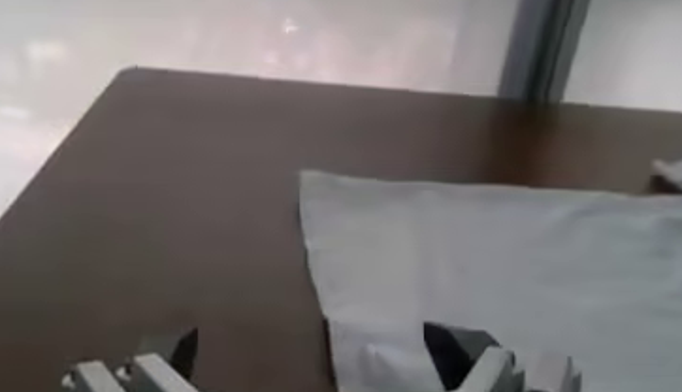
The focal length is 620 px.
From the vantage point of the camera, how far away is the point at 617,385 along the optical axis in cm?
36.5

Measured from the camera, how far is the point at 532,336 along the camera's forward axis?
394 mm

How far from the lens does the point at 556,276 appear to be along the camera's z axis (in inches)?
17.67

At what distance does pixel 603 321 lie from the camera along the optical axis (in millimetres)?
413

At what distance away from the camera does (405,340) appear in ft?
1.222
